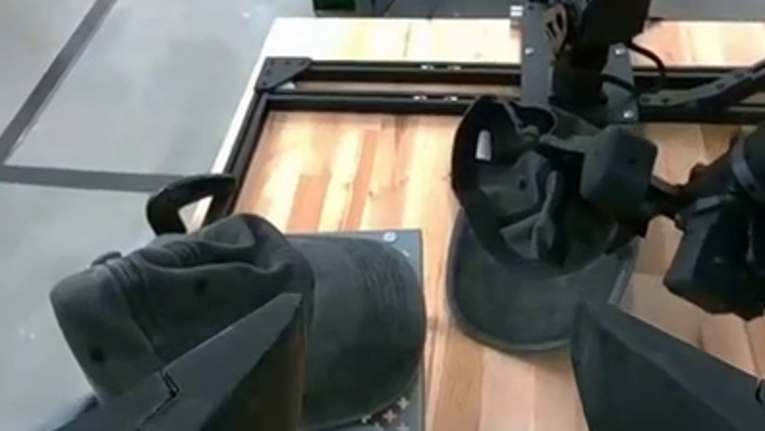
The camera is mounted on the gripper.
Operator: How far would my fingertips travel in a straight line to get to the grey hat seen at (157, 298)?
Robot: Around 23.1 cm
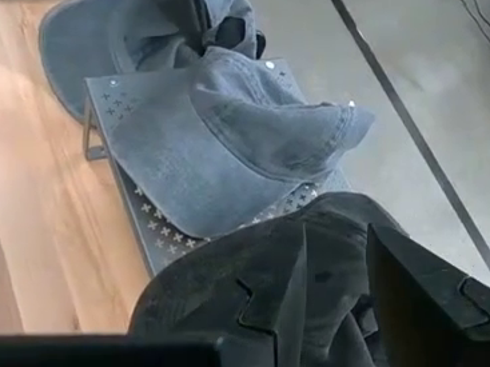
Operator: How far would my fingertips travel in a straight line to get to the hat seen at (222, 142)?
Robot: Around 23.4 cm
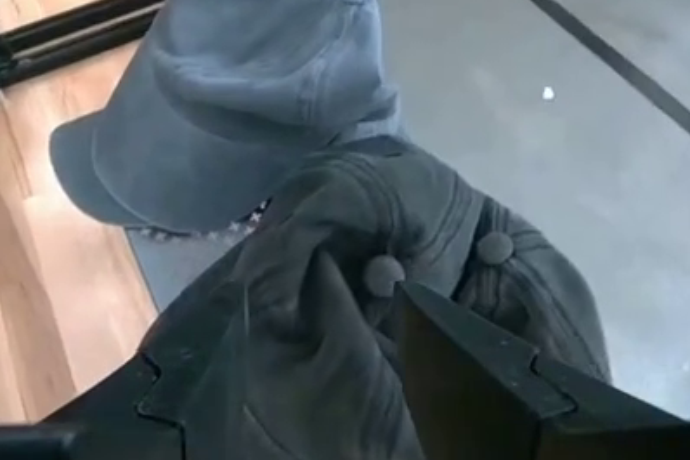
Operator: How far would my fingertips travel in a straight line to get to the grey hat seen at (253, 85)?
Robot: Around 23.4 cm
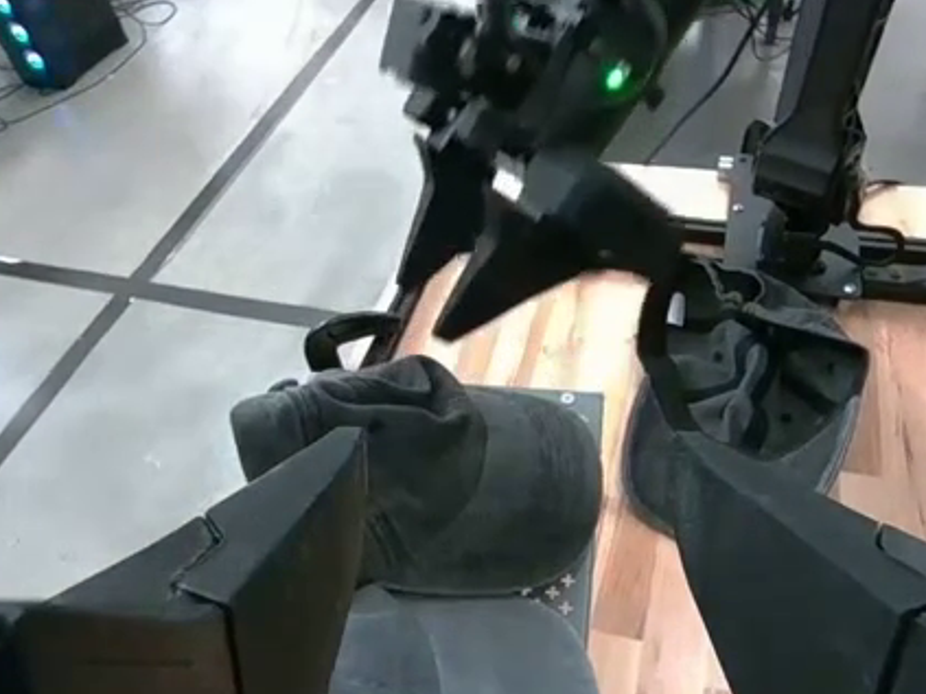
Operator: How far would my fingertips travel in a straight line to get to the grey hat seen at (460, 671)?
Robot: Around 26.4 cm
